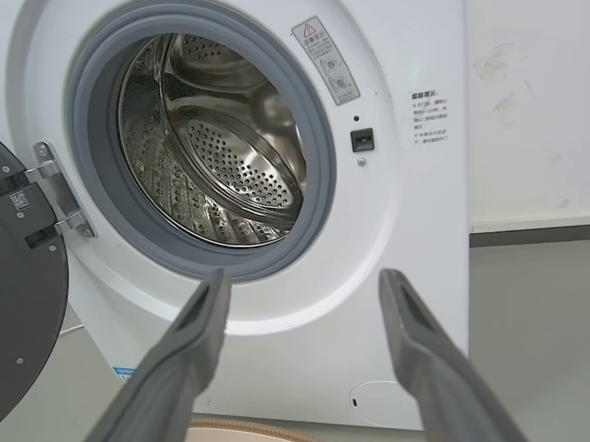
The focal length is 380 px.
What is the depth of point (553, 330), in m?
0.739
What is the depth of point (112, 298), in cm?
59.5
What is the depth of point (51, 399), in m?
0.898
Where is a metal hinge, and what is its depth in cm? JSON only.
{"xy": [44, 174], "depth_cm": 49.3}
